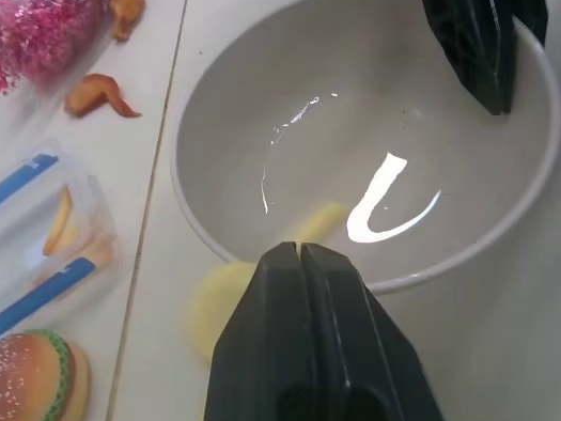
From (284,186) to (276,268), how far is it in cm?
11.6

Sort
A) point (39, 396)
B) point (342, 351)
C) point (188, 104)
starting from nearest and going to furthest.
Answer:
point (342, 351), point (188, 104), point (39, 396)

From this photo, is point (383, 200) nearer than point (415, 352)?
No

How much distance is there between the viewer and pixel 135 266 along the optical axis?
34.9 centimetres

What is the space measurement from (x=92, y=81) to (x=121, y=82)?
0.030 m

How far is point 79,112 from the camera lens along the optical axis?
46.2cm

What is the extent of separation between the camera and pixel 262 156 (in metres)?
0.194

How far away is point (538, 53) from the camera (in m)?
0.141

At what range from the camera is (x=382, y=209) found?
0.589ft

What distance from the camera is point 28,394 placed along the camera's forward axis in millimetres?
278

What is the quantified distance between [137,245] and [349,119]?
233mm

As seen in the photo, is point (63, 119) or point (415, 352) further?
point (63, 119)

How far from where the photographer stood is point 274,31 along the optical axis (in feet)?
0.592

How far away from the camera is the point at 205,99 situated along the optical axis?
0.576 feet

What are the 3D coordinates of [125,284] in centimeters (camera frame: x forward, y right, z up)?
(34.5, -12.9, -6.2)

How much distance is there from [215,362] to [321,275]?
2.3cm

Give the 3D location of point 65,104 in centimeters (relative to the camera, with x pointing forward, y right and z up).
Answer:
(46.1, -23.6, 11.7)

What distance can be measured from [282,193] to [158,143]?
9.96 inches

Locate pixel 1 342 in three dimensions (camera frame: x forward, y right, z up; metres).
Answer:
(0.302, -0.207, -0.098)

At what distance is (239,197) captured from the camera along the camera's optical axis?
0.586 ft

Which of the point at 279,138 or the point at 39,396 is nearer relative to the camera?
the point at 279,138

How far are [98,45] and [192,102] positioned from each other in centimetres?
41.2

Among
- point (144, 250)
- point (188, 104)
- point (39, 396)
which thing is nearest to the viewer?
point (188, 104)
